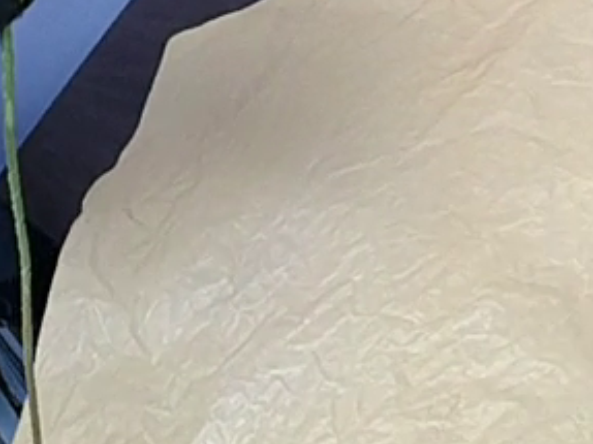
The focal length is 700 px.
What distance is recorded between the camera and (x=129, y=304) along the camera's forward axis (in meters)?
0.459

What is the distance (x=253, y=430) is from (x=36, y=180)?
381mm

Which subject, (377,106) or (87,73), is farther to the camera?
(87,73)

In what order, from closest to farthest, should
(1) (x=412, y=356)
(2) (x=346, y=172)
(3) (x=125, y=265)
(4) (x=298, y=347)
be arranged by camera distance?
1. (1) (x=412, y=356)
2. (4) (x=298, y=347)
3. (2) (x=346, y=172)
4. (3) (x=125, y=265)

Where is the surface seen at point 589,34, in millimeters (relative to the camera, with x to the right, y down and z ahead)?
(169, -100, 366)

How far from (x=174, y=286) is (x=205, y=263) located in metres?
0.025

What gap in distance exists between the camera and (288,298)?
1.283 feet

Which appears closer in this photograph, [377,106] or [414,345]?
[414,345]

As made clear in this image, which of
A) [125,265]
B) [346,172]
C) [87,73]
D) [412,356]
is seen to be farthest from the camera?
[87,73]

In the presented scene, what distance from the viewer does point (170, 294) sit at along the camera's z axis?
0.443 metres

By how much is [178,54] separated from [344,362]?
359 mm

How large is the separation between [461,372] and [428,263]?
64 mm

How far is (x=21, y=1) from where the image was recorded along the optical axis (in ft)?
0.794

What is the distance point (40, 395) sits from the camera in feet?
1.495

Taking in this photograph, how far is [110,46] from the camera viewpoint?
68.9 centimetres

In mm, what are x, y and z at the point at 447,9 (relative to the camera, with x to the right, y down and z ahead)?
(103, -137, 444)

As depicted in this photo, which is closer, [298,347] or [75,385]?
[298,347]

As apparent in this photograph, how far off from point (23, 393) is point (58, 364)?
0.129 ft

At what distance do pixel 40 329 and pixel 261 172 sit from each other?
20.5cm

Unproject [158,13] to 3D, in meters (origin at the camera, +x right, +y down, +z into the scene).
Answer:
(-0.137, -0.209, 0.671)

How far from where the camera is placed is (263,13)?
0.561 metres

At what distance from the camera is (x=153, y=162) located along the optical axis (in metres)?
0.534

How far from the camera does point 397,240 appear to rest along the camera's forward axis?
37.2 cm
